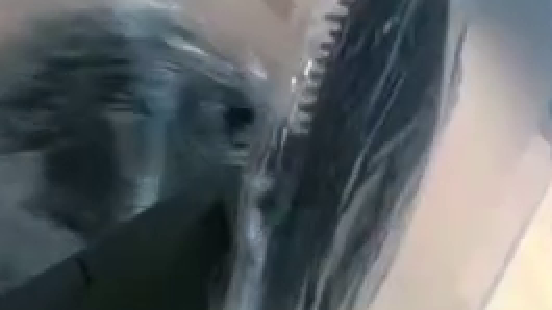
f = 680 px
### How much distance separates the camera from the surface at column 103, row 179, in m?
I'd estimate 0.181 metres.

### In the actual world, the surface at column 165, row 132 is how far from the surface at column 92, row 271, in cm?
Somewhere around 11.1 centimetres.

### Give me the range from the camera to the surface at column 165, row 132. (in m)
0.184 metres.

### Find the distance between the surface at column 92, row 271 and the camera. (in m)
It's 0.074 metres away.

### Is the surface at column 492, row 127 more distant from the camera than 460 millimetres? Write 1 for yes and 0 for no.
0

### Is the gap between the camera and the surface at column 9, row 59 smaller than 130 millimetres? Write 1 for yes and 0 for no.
0

